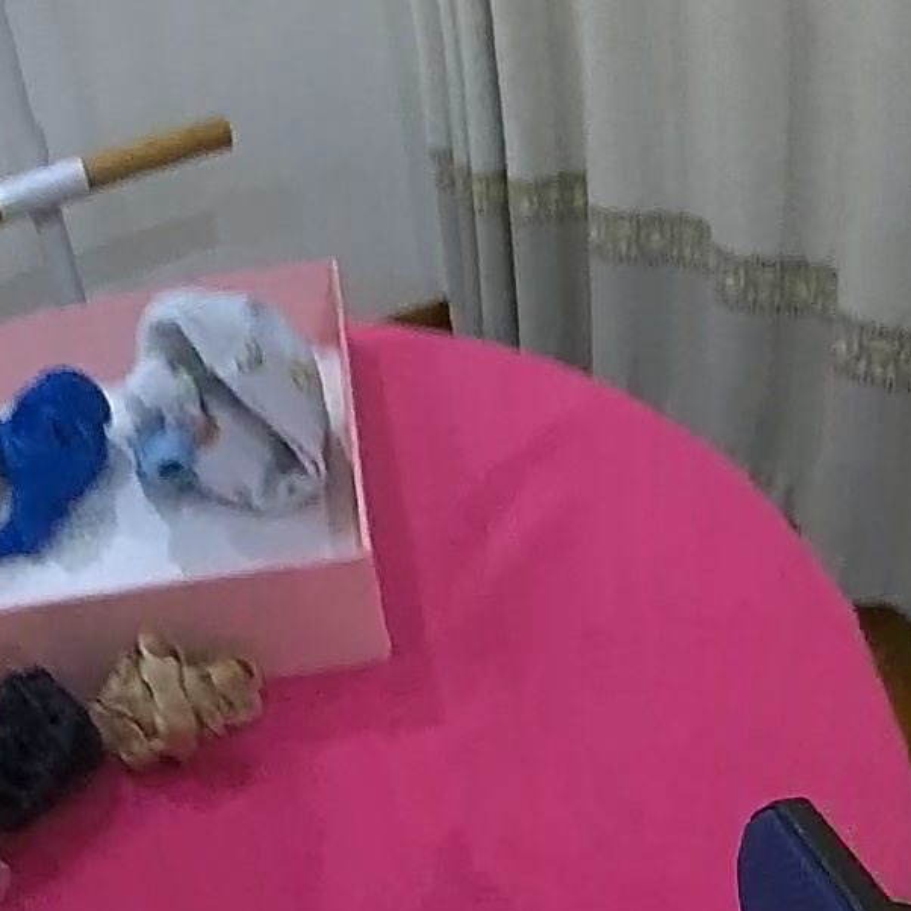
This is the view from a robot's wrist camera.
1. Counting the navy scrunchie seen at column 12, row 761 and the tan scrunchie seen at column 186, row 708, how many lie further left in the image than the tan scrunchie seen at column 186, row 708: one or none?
one
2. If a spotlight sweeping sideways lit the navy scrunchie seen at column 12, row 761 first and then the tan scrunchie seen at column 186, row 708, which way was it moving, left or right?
right
